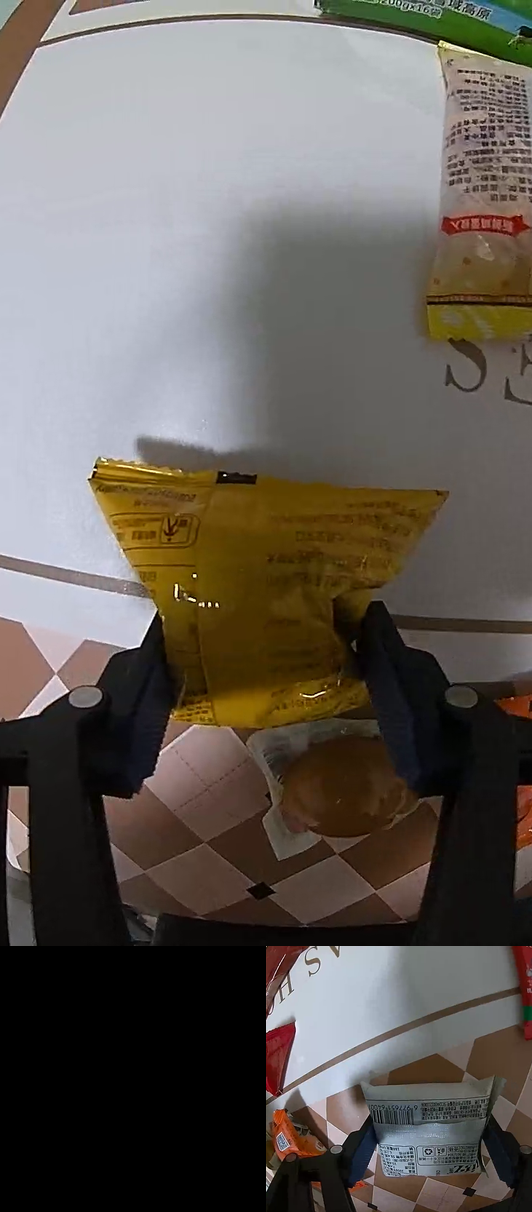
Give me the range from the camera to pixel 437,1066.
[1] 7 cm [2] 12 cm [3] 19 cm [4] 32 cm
[2]
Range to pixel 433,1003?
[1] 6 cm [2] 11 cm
[2]
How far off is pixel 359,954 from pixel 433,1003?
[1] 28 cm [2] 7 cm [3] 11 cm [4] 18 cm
[2]
